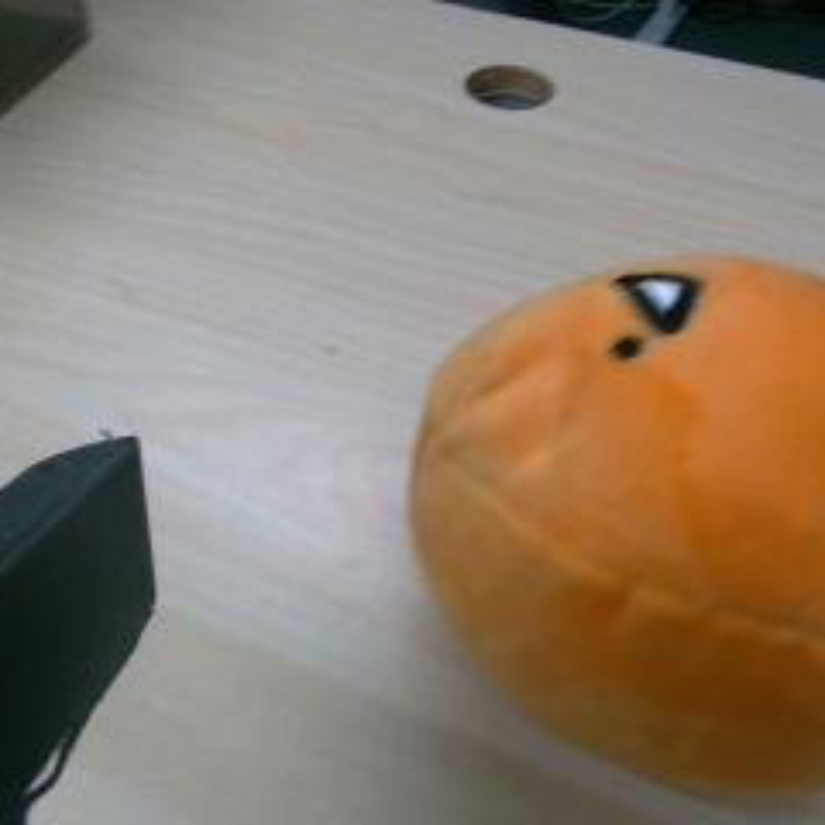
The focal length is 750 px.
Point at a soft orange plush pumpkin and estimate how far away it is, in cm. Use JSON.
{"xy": [654, 417], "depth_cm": 13.3}
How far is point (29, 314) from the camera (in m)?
0.292
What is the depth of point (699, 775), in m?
0.146
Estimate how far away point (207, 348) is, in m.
0.283
